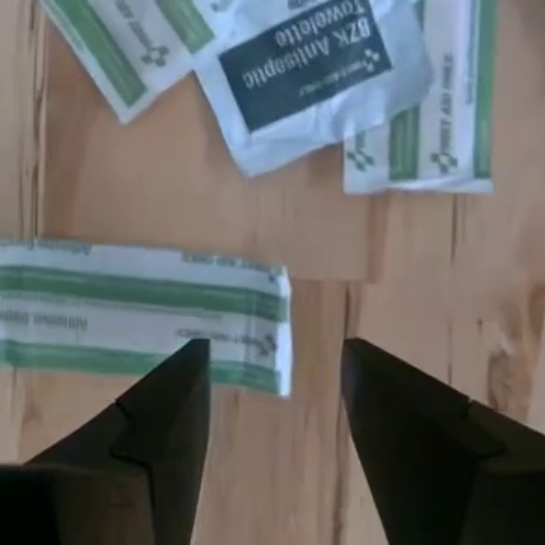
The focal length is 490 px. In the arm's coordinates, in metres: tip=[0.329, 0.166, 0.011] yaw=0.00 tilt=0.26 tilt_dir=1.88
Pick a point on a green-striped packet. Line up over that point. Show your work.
Green-striped packet: pixel (121, 312)
Going straight down, the gripper lands at: (283, 333)
Offset right in the image ≈ -0.042 m
Offset up in the image ≈ 0.005 m
Image right, in the arm's axes = (cos(yaw), sin(yaw)) = (cos(0.00), sin(0.00)) = (1.000, 0.000)
Image up, in the arm's axes = (-sin(yaw), cos(yaw)) = (0.000, 1.000)
Move = offset right × image right + offset up × image up = -0.042 × (1.000, 0.000) + 0.005 × (0.000, 1.000) = (-0.042, 0.005) m
Target = tip + move = (0.329, 0.166) + (-0.042, 0.005) = (0.287, 0.171) m
Distance to move = √((-0.042)² + 0.005²) = 0.042 m
Lined up before the move (within 0.02 m)? 0.042 ≥ 0.02, so no
